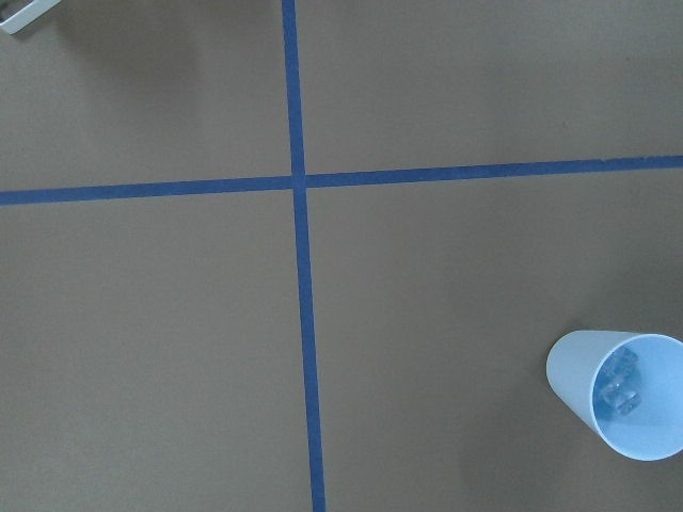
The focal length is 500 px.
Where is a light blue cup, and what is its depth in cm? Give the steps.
Position in the image: (648, 434)
Endpoints: (614, 332), (614, 449)
Size in the image = 449 - 332 = 117 px
Actual size: about 7.4 cm
Distance = focal length * actual size / size in the image = 500 * 7.4 / 117 = 31.6 cm
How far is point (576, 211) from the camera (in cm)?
38.1
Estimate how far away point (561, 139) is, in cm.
37.9
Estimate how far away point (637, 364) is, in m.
0.359
